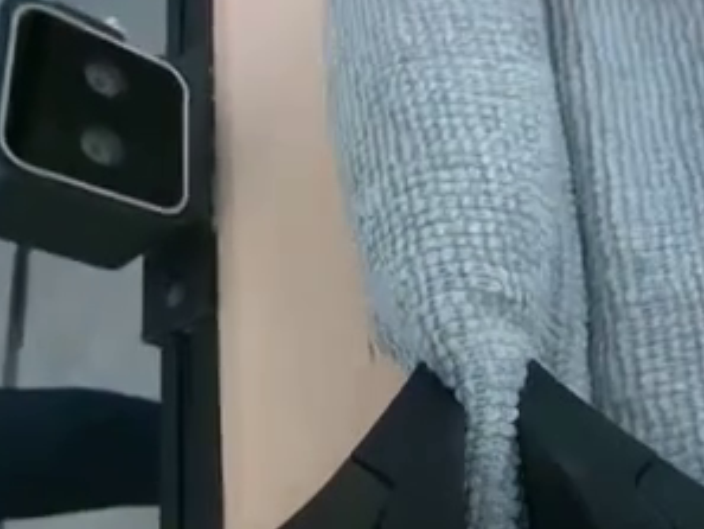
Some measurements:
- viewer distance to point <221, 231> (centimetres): 18.5
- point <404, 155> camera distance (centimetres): 11.0
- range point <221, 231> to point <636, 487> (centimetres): 13.4
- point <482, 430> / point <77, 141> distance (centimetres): 12.5
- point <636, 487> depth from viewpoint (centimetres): 6.6
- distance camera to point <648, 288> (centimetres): 11.0
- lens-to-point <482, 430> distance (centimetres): 8.7
